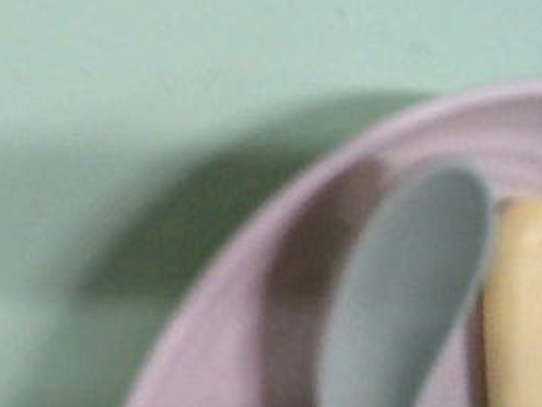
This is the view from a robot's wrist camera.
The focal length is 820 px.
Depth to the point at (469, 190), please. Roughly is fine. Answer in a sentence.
From the look of it, the point at (469, 190) is 16 cm from the camera.

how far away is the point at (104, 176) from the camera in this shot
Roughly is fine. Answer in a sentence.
The depth of the point at (104, 176) is 15 cm.

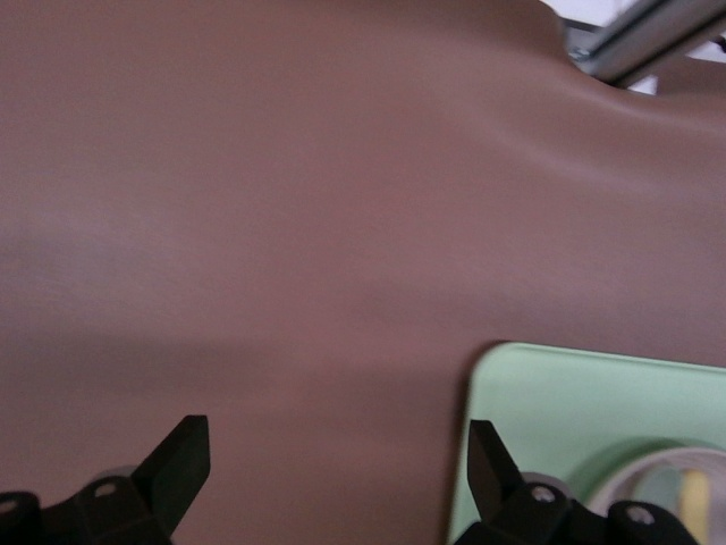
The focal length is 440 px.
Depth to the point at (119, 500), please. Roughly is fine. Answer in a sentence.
From the look of it, the point at (119, 500) is 10 cm from the camera.

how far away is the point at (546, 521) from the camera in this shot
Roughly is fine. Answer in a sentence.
The depth of the point at (546, 521) is 10 cm.

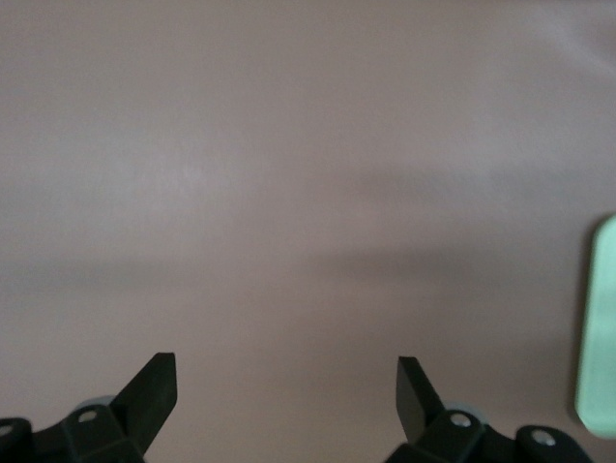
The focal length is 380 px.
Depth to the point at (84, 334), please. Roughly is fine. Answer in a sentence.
From the look of it, the point at (84, 334) is 43 cm from the camera.

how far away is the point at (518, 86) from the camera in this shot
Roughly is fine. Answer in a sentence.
The depth of the point at (518, 86) is 40 cm.

